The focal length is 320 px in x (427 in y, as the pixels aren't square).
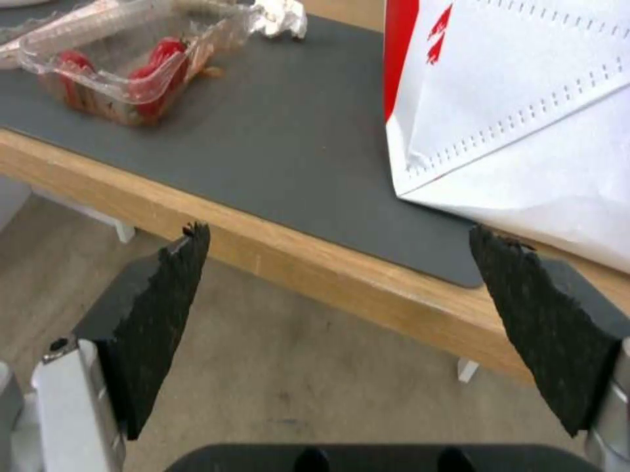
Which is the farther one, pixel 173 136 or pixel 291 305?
pixel 291 305

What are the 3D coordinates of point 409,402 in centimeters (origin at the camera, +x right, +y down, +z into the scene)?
(27.1, 36.2, 92.2)

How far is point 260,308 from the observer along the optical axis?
3.419 ft

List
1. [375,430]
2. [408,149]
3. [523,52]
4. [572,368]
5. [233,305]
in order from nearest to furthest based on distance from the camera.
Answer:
[572,368] → [523,52] → [408,149] → [375,430] → [233,305]

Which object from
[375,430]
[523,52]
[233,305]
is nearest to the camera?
[523,52]

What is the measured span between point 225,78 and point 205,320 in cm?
77.9

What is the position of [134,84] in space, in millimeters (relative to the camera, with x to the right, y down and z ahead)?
(-121, -76, 212)

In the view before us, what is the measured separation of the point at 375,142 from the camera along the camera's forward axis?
273 mm

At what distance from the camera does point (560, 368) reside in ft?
0.275

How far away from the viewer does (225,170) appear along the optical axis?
222 mm

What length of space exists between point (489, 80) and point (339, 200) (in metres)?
0.101

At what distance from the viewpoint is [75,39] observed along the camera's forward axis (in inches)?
10.38

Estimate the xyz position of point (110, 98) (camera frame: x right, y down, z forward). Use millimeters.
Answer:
(-146, -74, 226)

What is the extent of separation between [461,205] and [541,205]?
42 millimetres

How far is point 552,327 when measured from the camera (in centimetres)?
8.6

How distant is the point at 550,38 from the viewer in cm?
15.4

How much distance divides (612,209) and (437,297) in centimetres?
9.9

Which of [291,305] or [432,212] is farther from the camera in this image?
[291,305]

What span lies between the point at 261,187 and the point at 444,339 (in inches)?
5.22

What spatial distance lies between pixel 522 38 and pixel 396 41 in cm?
7.6

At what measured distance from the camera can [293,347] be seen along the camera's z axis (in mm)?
966

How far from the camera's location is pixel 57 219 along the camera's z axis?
120.4 centimetres
